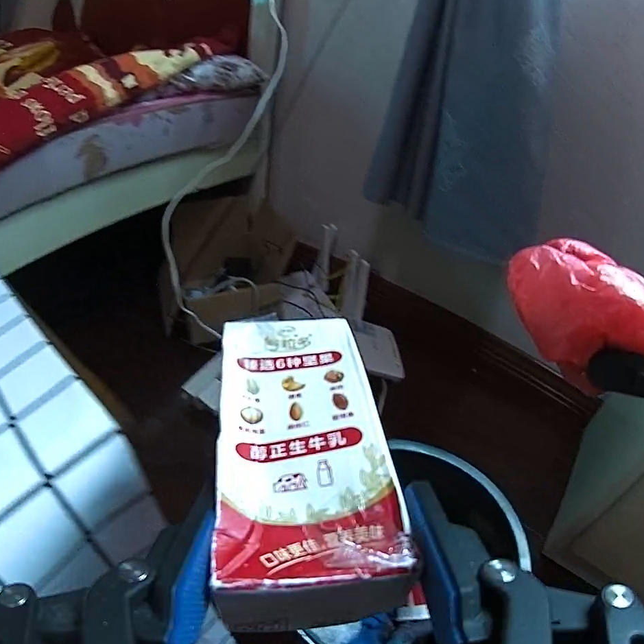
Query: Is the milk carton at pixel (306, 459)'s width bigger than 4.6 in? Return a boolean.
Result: False
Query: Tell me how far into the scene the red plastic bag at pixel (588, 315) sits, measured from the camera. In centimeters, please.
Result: Roughly 13.7 cm.
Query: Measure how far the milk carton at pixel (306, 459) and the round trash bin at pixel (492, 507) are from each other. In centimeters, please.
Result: Roughly 33.4 cm.
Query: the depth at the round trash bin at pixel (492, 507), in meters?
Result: Roughly 0.379 m.
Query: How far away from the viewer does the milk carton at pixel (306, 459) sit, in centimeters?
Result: Roughly 11.6 cm.
